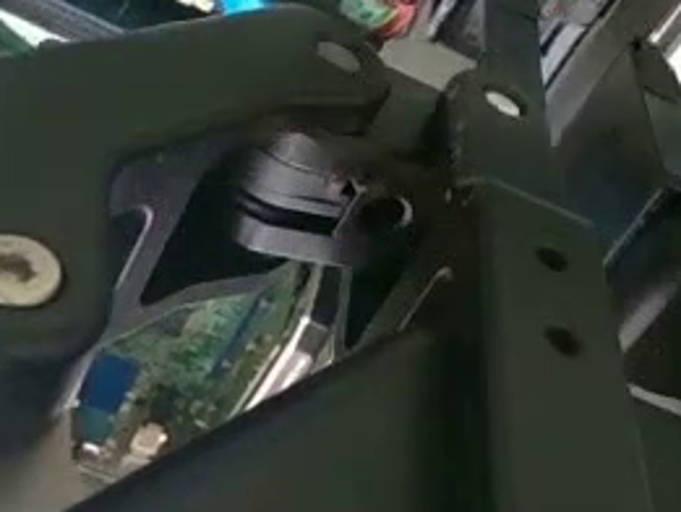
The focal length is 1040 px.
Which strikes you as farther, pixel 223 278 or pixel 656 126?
pixel 656 126

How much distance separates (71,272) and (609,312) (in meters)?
0.042

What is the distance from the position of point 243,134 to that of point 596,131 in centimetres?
6.4

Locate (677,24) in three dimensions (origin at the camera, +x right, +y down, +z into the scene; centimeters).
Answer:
(6.7, -4.6, 19.7)

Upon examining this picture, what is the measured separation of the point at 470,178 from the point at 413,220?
0.47 inches

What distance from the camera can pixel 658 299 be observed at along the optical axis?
11.7cm

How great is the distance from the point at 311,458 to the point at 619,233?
66mm

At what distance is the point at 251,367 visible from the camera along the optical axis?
1.303 ft

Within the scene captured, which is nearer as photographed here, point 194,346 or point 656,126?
point 656,126

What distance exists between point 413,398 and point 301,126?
0.036 meters

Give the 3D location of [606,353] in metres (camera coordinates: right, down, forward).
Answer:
(0.021, 0.008, 0.081)

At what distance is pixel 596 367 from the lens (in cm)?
7.9

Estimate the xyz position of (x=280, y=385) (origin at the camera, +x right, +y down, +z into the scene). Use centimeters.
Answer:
(-2.0, 4.5, 38.5)

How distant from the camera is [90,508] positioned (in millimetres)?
67

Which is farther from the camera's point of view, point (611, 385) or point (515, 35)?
point (515, 35)

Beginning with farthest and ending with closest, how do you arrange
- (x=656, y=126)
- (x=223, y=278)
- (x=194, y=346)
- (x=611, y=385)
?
(x=194, y=346)
(x=656, y=126)
(x=223, y=278)
(x=611, y=385)

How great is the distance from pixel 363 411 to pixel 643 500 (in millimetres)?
21

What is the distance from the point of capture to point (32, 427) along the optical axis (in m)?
0.073

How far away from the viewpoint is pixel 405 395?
0.081m

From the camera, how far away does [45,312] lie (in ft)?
0.232

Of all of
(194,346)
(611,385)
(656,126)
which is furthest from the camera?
(194,346)

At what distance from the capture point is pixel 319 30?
0.369ft

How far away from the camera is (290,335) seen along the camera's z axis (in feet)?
1.227
